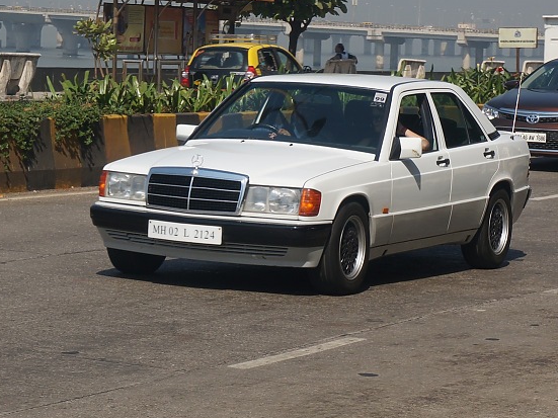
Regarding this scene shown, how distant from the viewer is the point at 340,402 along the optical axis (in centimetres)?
677

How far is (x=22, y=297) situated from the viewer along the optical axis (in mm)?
9434

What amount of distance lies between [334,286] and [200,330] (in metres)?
1.61

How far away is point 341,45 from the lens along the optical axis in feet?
139

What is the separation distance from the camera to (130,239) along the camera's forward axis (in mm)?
9956

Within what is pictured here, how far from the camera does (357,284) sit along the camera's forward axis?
33.1 ft

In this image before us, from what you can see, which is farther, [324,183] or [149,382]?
[324,183]

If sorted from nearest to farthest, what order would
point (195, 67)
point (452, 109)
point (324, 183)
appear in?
point (324, 183) < point (452, 109) < point (195, 67)

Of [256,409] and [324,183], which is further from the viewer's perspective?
[324,183]

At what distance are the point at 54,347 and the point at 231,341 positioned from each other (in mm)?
1047

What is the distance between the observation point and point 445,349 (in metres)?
8.21

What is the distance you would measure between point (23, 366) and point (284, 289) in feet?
10.5

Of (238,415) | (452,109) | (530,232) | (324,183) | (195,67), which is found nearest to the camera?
(238,415)

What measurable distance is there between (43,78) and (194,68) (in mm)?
9713

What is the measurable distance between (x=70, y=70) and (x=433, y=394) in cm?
3604

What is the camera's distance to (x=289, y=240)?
371 inches

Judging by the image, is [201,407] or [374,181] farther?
[374,181]

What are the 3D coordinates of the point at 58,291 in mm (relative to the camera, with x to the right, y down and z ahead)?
(-1522, 573, 9714)

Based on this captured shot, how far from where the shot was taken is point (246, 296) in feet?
32.3

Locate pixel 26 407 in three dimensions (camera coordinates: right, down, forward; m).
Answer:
(-1.15, 0.91, 6.45)

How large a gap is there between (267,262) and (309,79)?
2071 millimetres

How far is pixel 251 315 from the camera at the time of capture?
9.10 metres

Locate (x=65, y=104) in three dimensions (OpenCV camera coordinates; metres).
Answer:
(-2.73, -1.34, 18.03)
